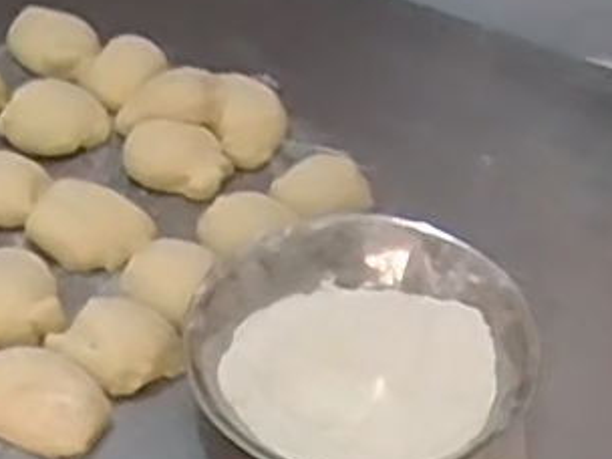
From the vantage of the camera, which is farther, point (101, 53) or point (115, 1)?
point (115, 1)

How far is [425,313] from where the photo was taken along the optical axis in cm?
69.7

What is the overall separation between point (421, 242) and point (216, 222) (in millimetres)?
133

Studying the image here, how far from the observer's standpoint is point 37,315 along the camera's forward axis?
68.1 cm

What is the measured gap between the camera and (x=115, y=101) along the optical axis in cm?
84.5

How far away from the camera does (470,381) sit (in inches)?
25.20

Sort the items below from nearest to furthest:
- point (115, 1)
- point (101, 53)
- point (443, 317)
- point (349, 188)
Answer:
point (443, 317) < point (349, 188) < point (101, 53) < point (115, 1)

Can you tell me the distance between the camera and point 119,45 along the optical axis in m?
0.861

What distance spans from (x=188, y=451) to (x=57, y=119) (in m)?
0.289

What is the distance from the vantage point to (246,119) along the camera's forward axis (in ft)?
2.680

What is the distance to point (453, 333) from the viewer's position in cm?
67.6

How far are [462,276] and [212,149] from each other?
20.7cm

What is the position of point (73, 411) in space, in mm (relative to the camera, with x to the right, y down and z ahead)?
(-126, 99, 629)

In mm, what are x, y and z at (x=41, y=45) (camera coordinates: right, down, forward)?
(-201, -140, 884)

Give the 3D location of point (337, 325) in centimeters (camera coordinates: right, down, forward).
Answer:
(1.8, 5.7, 69.1)

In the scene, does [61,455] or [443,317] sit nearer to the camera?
[61,455]

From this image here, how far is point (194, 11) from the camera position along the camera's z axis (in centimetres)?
98.8

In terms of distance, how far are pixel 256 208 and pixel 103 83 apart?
0.614 ft

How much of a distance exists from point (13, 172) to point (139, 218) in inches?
3.57

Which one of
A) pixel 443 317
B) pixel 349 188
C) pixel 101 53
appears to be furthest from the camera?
pixel 101 53

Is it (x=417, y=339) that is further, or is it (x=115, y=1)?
(x=115, y=1)

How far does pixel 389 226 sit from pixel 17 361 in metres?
0.231

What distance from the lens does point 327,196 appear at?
0.759 meters
